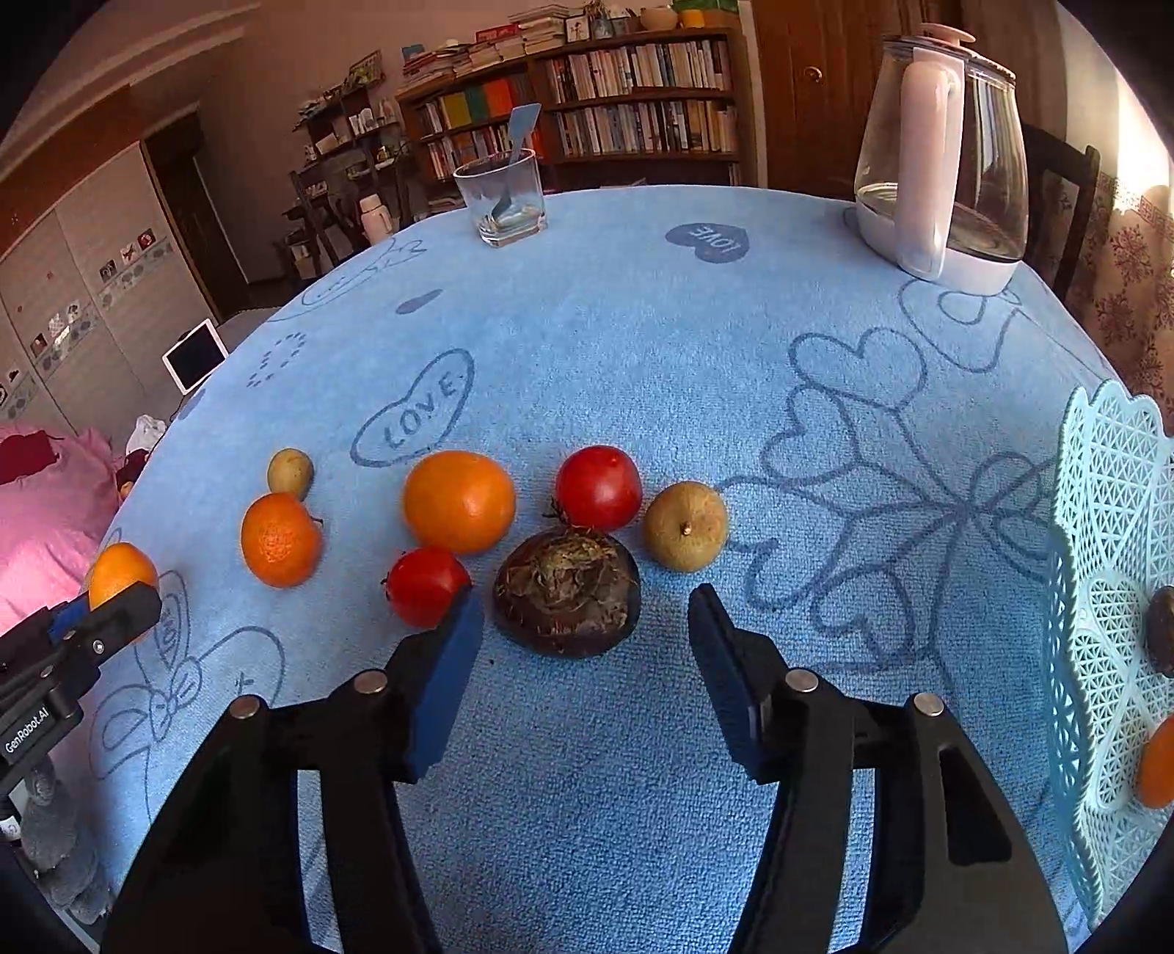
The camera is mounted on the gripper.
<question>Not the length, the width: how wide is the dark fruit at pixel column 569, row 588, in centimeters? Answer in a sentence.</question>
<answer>In reality, the dark fruit at pixel column 569, row 588 is 4.2 centimeters wide.</answer>
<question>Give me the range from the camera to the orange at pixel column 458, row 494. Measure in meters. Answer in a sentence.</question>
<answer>In this image, the depth of the orange at pixel column 458, row 494 is roughly 0.142 meters.</answer>
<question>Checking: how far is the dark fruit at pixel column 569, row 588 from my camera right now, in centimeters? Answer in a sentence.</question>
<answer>Seen from the camera, the dark fruit at pixel column 569, row 588 lies at a depth of 12.1 centimeters.</answer>
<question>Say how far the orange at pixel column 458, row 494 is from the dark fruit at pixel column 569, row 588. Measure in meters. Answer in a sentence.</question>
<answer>A string stretched from the orange at pixel column 458, row 494 to the dark fruit at pixel column 569, row 588 would measure 0.048 meters.</answer>
